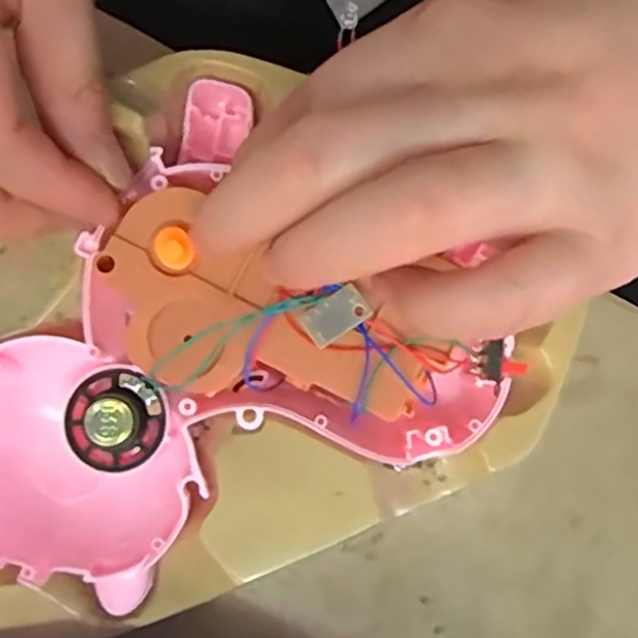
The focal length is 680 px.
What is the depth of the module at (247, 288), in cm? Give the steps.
Opposite edges: (132, 205), (402, 415)
True size ≈ 8.6 cm
Apparent size = √((402 − 132)² + (415 − 205)²) = 342 px
Distance from the camera = focal length × true size ÷ apparent size = 680 × 8.6 ÷ 342 = 17.1 cm
